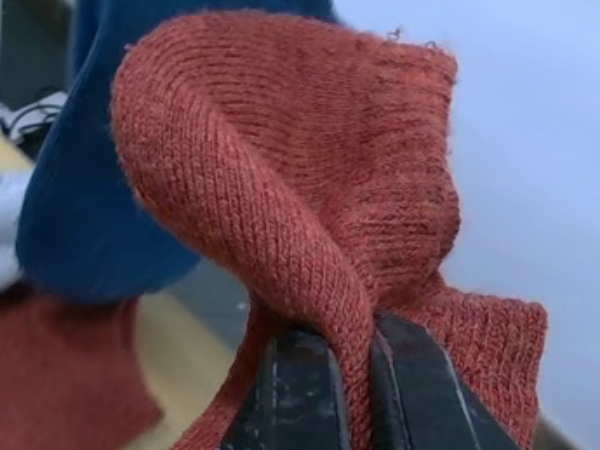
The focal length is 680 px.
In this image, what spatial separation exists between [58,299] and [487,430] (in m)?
0.225

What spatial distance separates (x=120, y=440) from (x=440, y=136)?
18.0 centimetres

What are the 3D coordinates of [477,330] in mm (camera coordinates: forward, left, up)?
(111, -29, -17)

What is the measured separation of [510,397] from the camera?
0.337 ft

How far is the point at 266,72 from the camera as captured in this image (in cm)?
11.3

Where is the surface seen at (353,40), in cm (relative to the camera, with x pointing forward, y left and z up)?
(12.2, -1.0, 3.3)

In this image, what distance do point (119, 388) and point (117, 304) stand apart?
1.32 inches

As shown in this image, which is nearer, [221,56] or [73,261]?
[221,56]

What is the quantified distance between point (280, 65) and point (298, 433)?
6.7 centimetres

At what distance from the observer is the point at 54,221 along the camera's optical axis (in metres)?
0.217

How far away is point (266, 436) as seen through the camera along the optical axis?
0.068 m

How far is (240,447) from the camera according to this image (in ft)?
0.226

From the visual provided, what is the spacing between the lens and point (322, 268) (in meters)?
0.093

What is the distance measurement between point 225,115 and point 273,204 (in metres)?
0.017

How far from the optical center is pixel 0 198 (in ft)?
0.932

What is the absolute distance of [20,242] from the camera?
0.728 ft

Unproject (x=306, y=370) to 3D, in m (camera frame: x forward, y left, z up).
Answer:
(0.078, -0.001, -0.017)

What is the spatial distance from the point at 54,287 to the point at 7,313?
0.105 feet

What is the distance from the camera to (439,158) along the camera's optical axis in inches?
4.55
